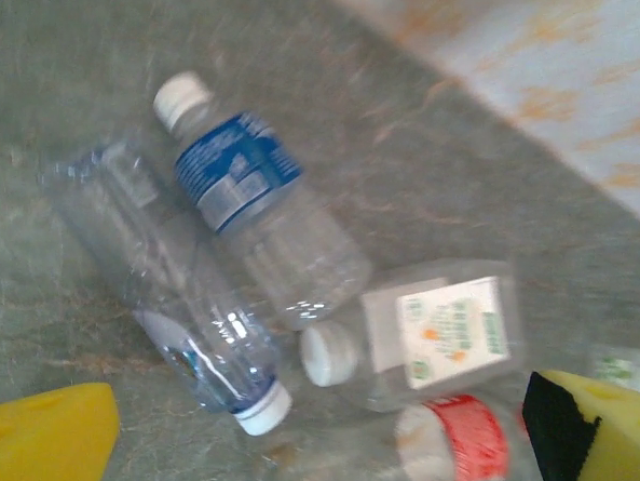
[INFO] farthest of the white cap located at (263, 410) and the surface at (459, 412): surface at (459, 412)
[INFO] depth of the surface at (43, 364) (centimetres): 22.8
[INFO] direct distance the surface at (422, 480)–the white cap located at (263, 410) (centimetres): 11.6
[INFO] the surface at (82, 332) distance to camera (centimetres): 23.7
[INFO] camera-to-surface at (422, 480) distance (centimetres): 26.9
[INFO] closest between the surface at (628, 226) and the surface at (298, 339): surface at (298, 339)
